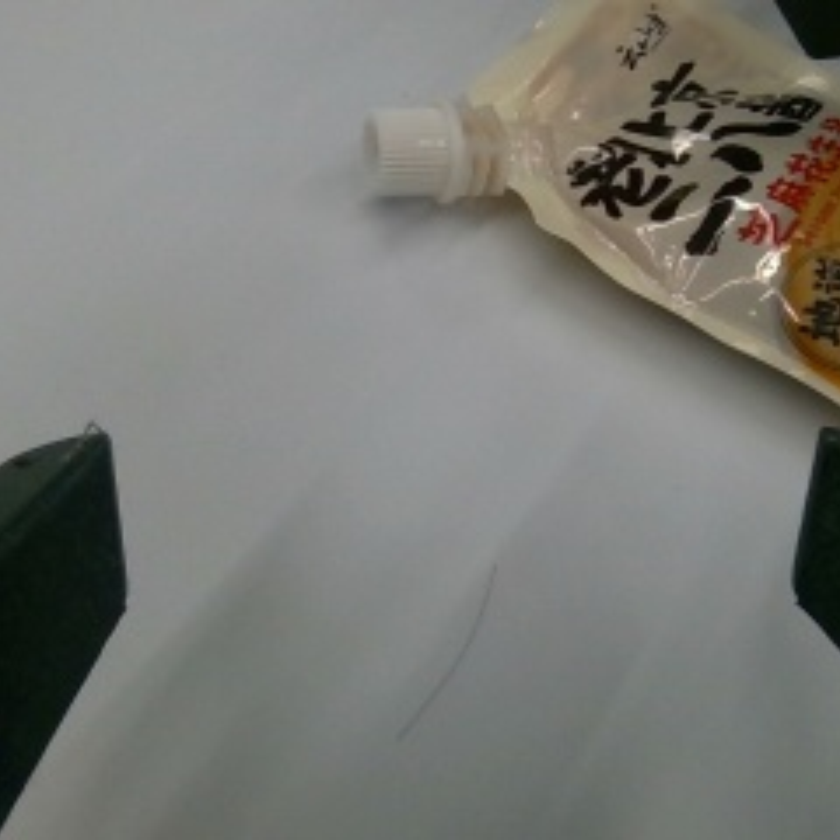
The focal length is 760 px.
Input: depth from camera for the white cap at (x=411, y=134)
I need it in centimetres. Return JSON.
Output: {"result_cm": 15.4}
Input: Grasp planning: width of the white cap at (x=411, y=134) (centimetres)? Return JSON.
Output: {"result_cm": 2.1}
